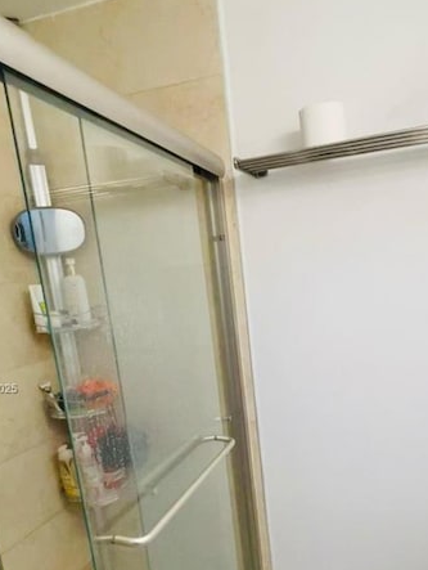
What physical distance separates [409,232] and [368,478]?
0.87 m

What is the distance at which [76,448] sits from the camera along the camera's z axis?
3.05 ft

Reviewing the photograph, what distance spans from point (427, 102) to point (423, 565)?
5.15ft

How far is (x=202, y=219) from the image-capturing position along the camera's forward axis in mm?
1664

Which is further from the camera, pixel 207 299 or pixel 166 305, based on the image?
pixel 207 299

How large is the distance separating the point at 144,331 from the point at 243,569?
110 centimetres

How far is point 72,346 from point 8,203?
102cm

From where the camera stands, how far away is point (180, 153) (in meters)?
1.45

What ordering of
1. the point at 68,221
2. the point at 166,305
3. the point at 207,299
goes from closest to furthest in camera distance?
1. the point at 68,221
2. the point at 166,305
3. the point at 207,299

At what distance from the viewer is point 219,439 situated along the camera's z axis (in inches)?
60.4

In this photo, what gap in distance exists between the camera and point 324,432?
5.26 ft

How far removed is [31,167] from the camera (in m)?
0.93

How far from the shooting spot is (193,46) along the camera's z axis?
5.64ft

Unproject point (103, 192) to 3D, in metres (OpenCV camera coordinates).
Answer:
(-0.25, -0.20, 1.19)

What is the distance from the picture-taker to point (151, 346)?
4.19 feet

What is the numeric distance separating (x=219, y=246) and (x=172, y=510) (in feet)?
3.00

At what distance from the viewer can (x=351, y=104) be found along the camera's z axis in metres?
1.56

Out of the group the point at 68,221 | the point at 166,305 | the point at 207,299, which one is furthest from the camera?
the point at 207,299

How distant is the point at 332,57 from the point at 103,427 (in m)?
1.30

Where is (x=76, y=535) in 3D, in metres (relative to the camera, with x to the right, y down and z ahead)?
(-0.57, 1.03, 1.77)

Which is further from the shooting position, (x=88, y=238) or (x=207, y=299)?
(x=207, y=299)

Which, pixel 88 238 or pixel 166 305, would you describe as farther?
pixel 166 305

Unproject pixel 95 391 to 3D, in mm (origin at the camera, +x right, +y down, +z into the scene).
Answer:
(-260, 243, 1022)
